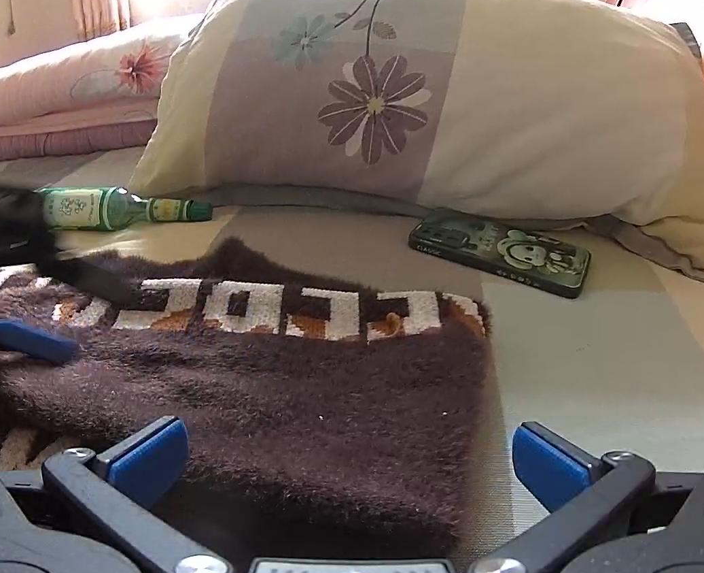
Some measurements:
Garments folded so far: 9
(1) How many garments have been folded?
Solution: 9 garments have been folded so far.
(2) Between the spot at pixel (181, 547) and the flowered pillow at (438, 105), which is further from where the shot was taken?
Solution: The flowered pillow at (438, 105)
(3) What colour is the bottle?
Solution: The bottle is green.
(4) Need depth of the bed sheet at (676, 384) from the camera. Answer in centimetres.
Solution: ~28.8 centimeters
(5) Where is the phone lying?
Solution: On a bed
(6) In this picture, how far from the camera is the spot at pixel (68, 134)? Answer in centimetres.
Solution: ~78.2 centimeters
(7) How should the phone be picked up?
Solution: Grip it gently by its edges and avoid dropping it.
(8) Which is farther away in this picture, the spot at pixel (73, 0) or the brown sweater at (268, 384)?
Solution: The spot at pixel (73, 0)
